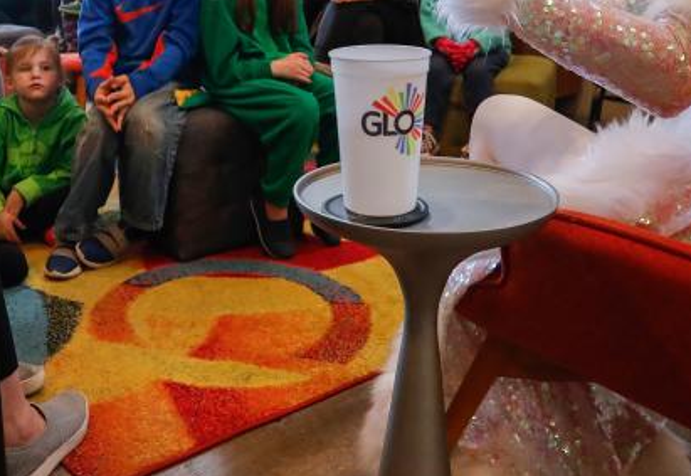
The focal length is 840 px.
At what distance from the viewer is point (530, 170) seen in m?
1.38

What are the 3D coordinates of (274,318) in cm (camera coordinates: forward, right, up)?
(215, -18, -20)

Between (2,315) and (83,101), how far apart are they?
10.4 ft

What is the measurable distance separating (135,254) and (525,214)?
6.01 ft

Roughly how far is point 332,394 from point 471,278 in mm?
628

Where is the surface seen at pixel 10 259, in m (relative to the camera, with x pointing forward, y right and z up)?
(2.24, -0.92, -0.07)

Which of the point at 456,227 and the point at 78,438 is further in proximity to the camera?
the point at 78,438

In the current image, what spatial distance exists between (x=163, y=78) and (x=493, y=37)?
4.63ft

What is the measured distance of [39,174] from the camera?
2562 millimetres

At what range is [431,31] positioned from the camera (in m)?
3.40

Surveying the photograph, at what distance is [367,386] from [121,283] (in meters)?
0.81

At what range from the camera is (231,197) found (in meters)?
2.57

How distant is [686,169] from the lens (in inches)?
50.7

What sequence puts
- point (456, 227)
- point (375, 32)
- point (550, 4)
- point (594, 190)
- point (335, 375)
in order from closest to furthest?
point (456, 227)
point (550, 4)
point (594, 190)
point (335, 375)
point (375, 32)

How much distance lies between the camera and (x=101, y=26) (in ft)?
8.45

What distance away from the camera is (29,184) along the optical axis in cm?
250

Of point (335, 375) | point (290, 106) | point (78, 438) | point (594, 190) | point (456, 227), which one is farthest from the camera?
point (290, 106)

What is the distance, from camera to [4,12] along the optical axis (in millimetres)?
4948

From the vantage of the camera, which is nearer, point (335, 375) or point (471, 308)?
point (471, 308)

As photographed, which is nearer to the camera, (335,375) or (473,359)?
(473,359)

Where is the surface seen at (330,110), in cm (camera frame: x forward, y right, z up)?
(276, -5, 42)

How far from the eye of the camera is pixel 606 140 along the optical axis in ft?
4.43

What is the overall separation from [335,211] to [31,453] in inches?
36.7
